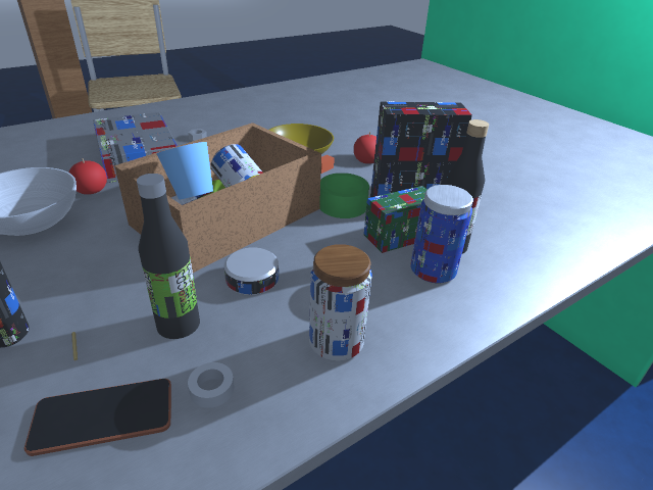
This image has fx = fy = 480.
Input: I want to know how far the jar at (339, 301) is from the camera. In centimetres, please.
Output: 57.4 cm
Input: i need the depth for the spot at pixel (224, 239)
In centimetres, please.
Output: 80.1 cm
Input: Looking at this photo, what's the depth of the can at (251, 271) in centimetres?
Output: 73.5 cm
